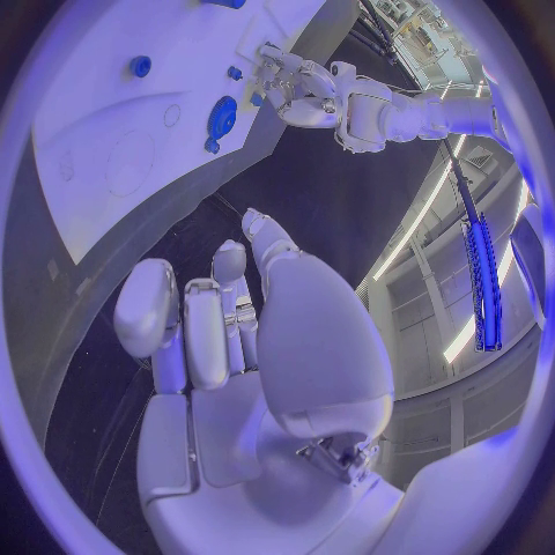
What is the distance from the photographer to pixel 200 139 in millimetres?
188

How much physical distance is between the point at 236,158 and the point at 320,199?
716 millimetres

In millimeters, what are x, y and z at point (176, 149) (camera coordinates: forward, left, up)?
(156, 126, 135)

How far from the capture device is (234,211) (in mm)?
873

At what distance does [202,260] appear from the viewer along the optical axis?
2.475 ft

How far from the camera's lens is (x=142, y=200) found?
0.491ft

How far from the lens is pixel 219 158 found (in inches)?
11.50

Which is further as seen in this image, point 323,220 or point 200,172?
point 323,220

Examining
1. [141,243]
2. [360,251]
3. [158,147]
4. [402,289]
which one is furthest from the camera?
[402,289]

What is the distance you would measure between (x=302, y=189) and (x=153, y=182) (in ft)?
2.94

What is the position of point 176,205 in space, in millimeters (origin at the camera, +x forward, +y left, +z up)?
(247, 179, 107)

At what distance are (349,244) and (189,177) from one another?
45.71 inches

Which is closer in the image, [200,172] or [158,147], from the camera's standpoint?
[158,147]

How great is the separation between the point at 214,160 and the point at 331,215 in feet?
2.97

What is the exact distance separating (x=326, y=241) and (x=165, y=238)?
3.336 feet

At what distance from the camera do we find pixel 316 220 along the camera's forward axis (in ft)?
3.33

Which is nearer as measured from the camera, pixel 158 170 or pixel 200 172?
pixel 158 170

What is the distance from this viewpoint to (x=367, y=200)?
926 millimetres

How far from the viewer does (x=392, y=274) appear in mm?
2586

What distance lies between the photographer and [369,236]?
1.07 m

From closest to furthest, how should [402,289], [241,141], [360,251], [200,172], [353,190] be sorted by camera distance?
[200,172], [241,141], [353,190], [360,251], [402,289]

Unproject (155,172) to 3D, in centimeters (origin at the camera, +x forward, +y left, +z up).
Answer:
(14.6, 14.6, 10.5)

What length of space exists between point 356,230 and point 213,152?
111.8 cm
